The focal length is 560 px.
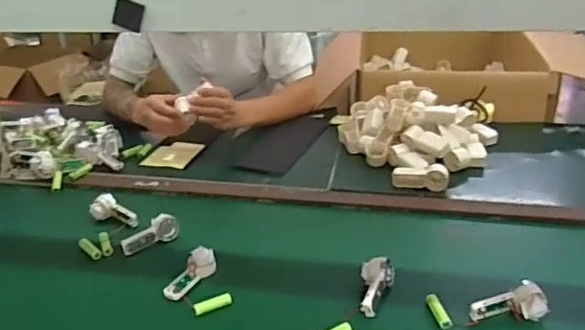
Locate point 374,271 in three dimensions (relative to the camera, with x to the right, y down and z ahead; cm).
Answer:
(10.8, 14.3, 77.6)

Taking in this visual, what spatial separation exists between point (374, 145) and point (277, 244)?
0.293 m

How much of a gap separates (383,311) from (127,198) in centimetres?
52.0

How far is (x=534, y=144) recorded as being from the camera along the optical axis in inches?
51.49

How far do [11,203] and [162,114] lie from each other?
0.328m

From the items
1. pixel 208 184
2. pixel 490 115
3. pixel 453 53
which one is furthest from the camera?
pixel 453 53

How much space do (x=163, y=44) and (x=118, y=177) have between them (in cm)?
46.6

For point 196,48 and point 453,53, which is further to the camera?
point 453,53

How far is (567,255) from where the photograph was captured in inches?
37.18

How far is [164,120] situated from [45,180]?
0.864 feet

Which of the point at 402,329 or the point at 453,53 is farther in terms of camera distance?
the point at 453,53

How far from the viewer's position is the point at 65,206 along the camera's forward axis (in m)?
1.001

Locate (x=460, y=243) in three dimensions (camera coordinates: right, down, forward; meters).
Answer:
(0.277, 0.128, 0.963)

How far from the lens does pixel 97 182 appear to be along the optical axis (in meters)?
1.062

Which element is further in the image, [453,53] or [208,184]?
[453,53]

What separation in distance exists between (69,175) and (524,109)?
98.7cm

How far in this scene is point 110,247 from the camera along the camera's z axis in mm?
880

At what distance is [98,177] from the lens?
107.2cm

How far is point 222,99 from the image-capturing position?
3.469ft

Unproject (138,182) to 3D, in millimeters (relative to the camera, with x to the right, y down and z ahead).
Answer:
(-295, 33, 1058)

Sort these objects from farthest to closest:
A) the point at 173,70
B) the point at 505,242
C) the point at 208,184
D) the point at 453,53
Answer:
the point at 453,53 → the point at 173,70 → the point at 208,184 → the point at 505,242

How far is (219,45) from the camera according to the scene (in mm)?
1294

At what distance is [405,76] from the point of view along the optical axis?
1.359 m
